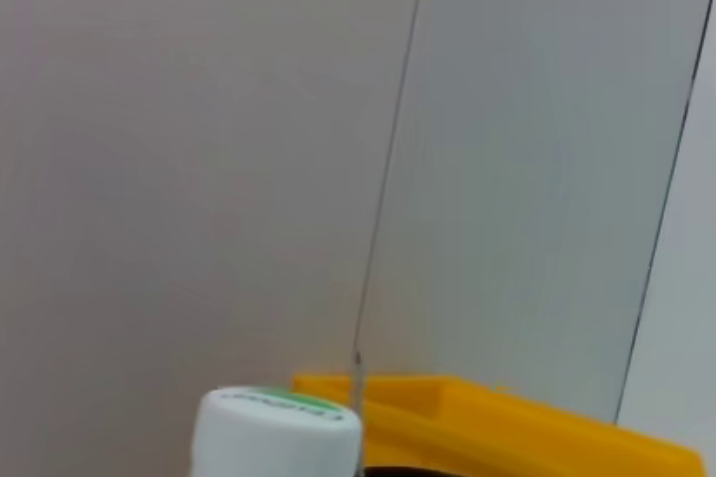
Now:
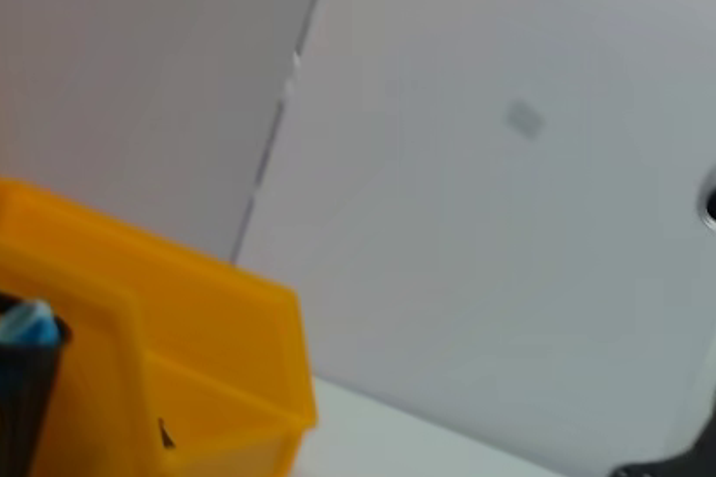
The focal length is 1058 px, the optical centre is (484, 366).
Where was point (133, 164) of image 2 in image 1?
[532, 350]
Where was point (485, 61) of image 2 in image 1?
out of view
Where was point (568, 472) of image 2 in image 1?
out of view
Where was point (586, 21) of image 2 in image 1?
out of view
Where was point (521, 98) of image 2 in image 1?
out of view
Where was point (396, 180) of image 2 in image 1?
out of view
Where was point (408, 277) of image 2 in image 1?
out of view
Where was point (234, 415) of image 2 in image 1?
out of view
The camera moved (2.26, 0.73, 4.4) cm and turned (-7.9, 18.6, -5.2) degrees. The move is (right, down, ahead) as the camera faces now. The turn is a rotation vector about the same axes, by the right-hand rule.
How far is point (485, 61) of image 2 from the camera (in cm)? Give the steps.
Same point in image 1: out of view, so can't triangulate
Depth ≈ 86.0 cm
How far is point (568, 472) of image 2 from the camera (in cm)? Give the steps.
Same point in image 1: out of view, so can't triangulate
Depth ≈ 88.5 cm
